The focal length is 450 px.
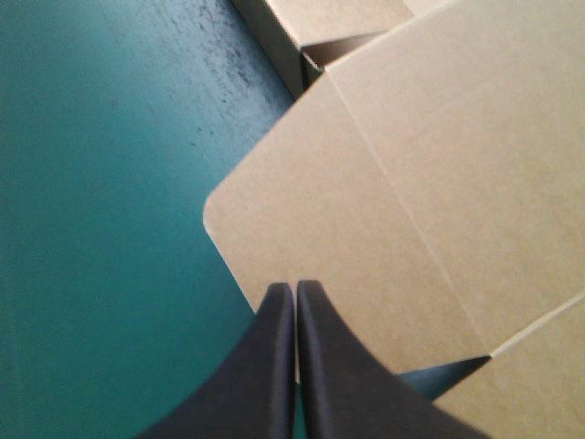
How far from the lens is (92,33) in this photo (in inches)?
14.68

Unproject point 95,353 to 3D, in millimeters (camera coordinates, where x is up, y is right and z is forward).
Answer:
(-105, -129, 305)

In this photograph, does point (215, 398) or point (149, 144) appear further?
point (149, 144)

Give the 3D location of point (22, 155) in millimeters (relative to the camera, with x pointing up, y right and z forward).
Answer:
(31, -204, 350)

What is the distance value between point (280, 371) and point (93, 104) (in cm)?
33.1

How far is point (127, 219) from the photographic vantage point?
0.33 meters

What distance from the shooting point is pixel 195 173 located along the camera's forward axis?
32.8cm

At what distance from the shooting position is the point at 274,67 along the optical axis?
339mm

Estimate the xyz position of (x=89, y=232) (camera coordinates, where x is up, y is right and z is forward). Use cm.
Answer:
(-2.6, -14.3, 32.6)

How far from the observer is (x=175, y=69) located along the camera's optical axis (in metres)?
0.35

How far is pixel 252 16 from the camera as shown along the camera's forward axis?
32.7 cm

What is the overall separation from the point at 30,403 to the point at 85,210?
131 mm

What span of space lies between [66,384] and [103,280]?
0.228 feet

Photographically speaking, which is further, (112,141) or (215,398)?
(112,141)

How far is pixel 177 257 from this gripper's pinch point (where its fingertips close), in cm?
20.8

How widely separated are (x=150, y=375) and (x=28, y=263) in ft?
0.40

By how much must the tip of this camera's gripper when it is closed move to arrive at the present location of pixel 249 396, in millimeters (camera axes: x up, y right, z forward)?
(1, -8, -52)

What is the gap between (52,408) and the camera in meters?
0.30

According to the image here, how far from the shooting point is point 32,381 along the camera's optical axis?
30.2 cm

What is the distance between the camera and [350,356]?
80 millimetres

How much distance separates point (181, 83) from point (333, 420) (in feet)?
1.06

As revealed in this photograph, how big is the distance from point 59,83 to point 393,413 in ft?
1.24

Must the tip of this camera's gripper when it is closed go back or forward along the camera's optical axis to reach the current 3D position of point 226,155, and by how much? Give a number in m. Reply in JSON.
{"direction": "forward", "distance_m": 0.208}

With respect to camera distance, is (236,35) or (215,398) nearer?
(215,398)

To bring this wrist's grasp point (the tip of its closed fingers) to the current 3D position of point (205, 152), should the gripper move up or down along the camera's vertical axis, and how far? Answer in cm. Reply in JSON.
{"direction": "up", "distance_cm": 6.4}
